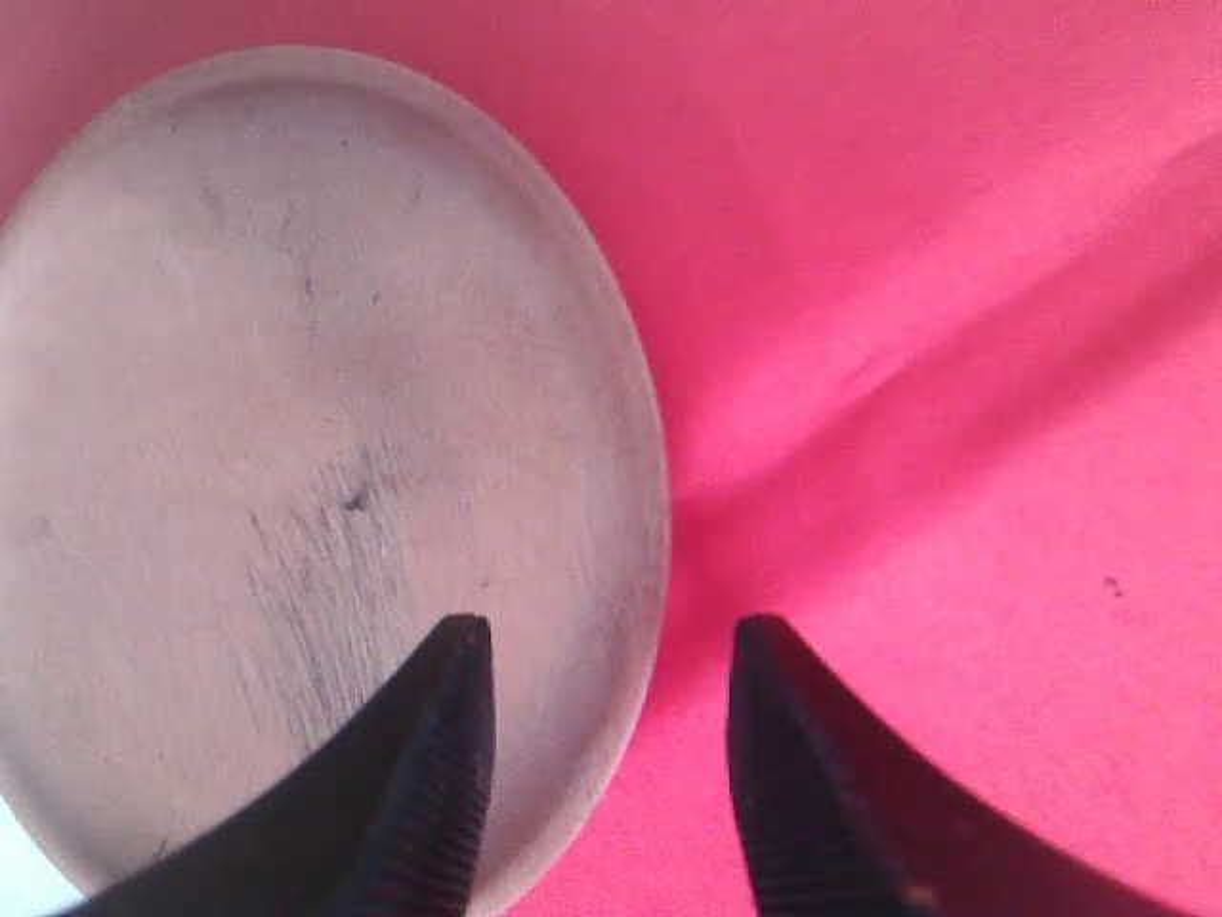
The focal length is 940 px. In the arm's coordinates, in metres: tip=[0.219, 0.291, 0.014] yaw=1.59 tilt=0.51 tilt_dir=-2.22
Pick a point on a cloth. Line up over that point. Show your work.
Cloth: pixel (909, 237)
Going straight down, the gripper lands at: (673, 642)
Gap right in the picture ≈ 0.031 m
Gap up in the picture ≈ 0.059 m
Picture right, in the arm's axes = (cos(yaw), sin(yaw)) = (cos(1.59), sin(1.59)) = (-0.019, 1.000)
Picture up, in the arm's axes = (-sin(yaw), cos(yaw)) = (-1.000, -0.019)
Move = gap right · picture right + gap up · picture up = 0.031 · (-0.019, 1.000) + 0.059 · (-1.000, -0.019) = (-0.060, 0.030) m
New position = tip + move = (0.219, 0.291) + (-0.060, 0.030) = (0.159, 0.321) m
Length of the move = √((-0.060)² + 0.030²) = 0.067 m
Lined up before the move (within 0.02 m)? 0.067 ≥ 0.02, so no
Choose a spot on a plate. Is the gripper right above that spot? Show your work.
Plate: pixel (329, 402)
Going straight down, the gripper lands at: (673, 642)
Gap right in the picture ≈ -0.063 m
Gap up in the picture ≈ 0.033 m
Picture right, in the arm's axes = (cos(yaw), sin(yaw)) = (cos(1.59), sin(1.59)) = (-0.019, 1.000)
Picture up, in the arm's axes = (-sin(yaw), cos(yaw)) = (-1.000, -0.019)
Move = gap right · picture right + gap up · picture up = -0.063 · (-0.019, 1.000) + 0.033 · (-1.000, -0.019) = (-0.032, -0.064) m
New position = tip + move = (0.219, 0.291) + (-0.032, -0.064) = (0.187, 0.227) m
Length of the move = √((-0.032)² + (-0.064)²) = 0.072 m
Lined up (within 0.02 m)? 0.072 ≥ 0.02, so no
